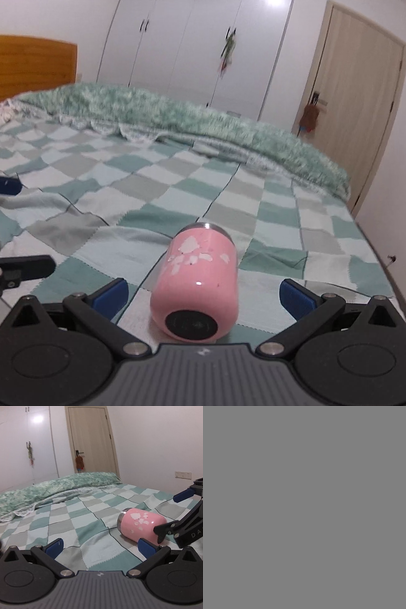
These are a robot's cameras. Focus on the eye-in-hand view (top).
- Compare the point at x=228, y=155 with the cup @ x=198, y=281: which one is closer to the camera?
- The cup @ x=198, y=281 is closest.
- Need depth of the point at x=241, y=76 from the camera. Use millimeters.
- Roughly 1803 mm from the viewpoint.
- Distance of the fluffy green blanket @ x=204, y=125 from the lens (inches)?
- Its depth is about 35.0 in.
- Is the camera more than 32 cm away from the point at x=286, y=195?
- Yes
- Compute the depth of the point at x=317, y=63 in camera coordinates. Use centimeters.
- 158.7 cm from the camera.
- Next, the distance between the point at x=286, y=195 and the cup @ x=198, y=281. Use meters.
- I get 0.555 m.
